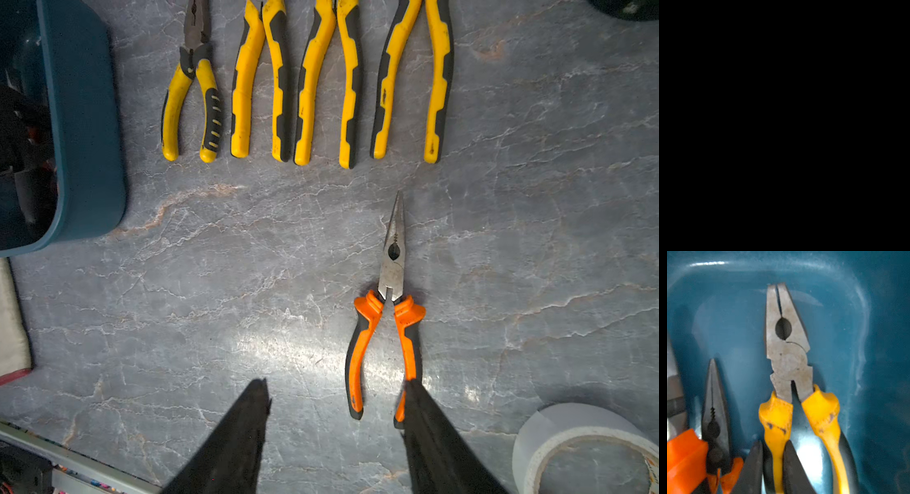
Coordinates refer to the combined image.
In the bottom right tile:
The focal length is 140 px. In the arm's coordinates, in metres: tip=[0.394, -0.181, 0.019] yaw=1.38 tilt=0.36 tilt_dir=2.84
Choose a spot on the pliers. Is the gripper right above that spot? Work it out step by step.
Pliers: pixel (789, 360)
Going straight down, the gripper lands at: (769, 448)
Offset right in the picture ≈ 0.011 m
Offset up in the picture ≈ 0.057 m
Picture right, in the arm's axes = (cos(yaw), sin(yaw)) = (cos(1.38), sin(1.38)) = (0.190, 0.982)
Picture up, in the arm's axes = (-sin(yaw), cos(yaw)) = (-0.982, 0.190)
Move = offset right · picture right + offset up · picture up = 0.011 · (0.190, 0.982) + 0.057 · (-0.982, 0.190) = (-0.054, 0.022) m
Target = tip + move = (0.394, -0.181) + (-0.054, 0.022) = (0.340, -0.159) m
Distance to move = √((-0.054)² + 0.022²) = 0.058 m
Lined up (within 0.02 m)? 0.058 ≥ 0.02, so no
